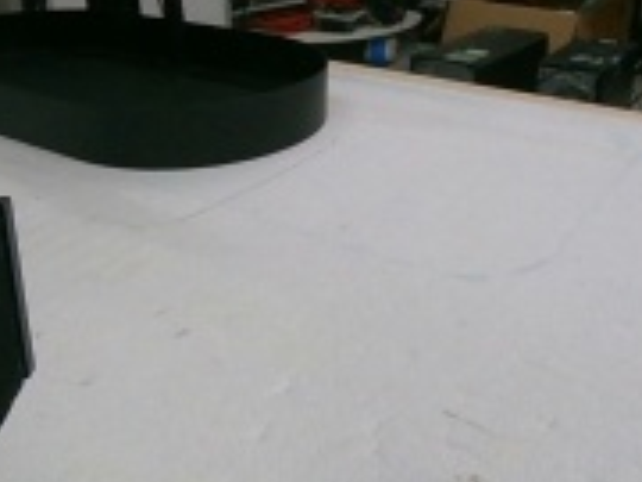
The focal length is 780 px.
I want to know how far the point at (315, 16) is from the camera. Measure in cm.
320.3 centimetres
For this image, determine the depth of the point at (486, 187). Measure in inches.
13.1 inches
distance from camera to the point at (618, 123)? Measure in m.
0.405 metres
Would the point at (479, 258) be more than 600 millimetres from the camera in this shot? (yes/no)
no
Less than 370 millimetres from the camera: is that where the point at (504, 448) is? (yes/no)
yes
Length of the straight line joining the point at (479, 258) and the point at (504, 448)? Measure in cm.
9.7 centimetres
